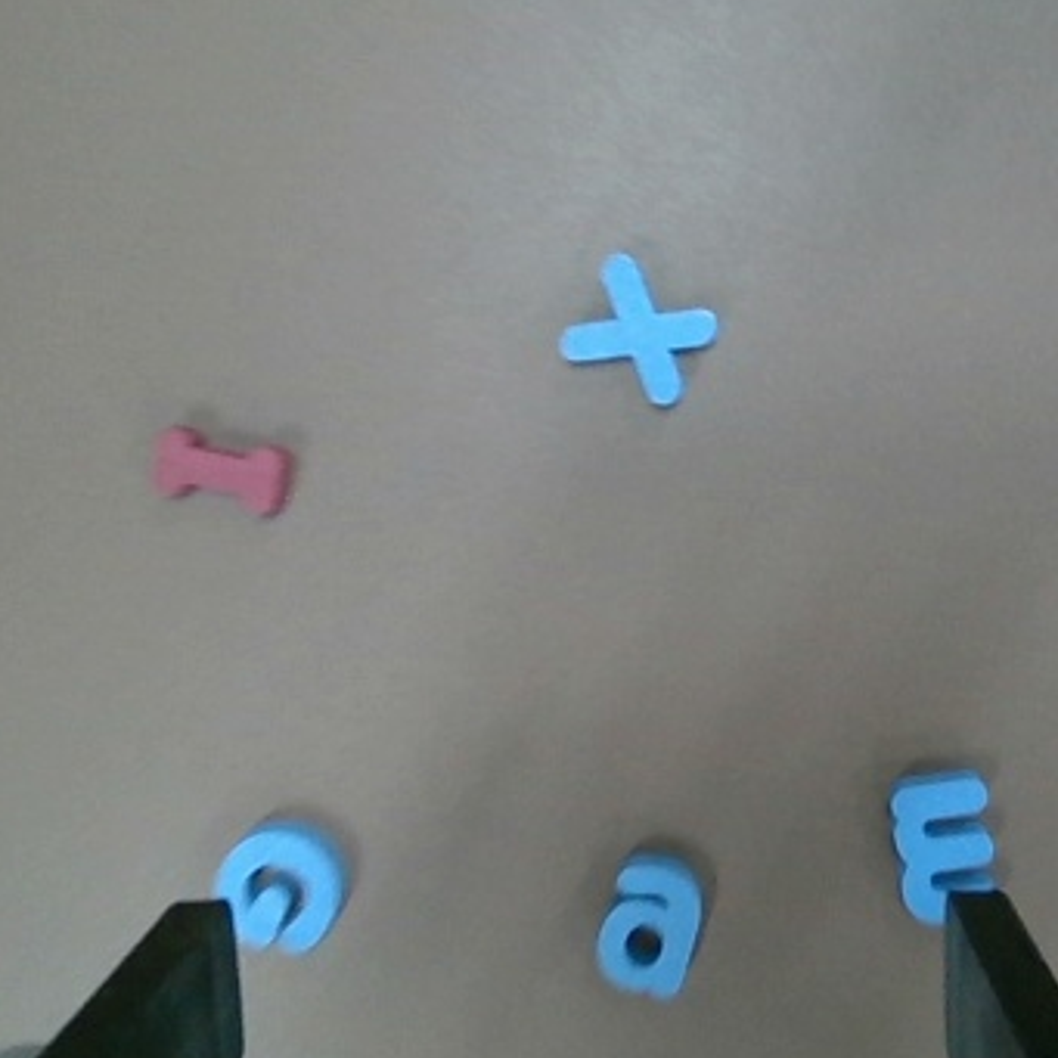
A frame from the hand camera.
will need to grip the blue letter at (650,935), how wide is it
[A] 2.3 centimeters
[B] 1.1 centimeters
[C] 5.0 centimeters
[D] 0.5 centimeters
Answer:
[A] 2.3 centimeters
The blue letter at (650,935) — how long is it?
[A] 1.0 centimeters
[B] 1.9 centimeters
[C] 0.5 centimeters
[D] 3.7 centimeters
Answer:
[D] 3.7 centimeters
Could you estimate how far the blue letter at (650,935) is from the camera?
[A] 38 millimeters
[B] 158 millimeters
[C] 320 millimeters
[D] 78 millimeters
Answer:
[C] 320 millimeters
